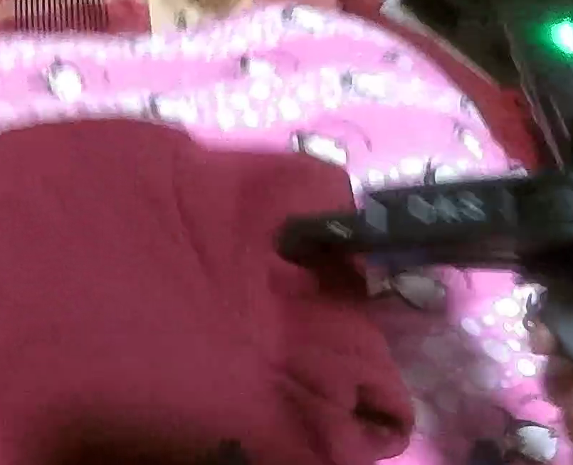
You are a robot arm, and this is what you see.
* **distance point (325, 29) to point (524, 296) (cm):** 36.6
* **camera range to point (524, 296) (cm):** 30.7
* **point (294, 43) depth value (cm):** 45.2
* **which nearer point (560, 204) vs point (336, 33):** point (560, 204)
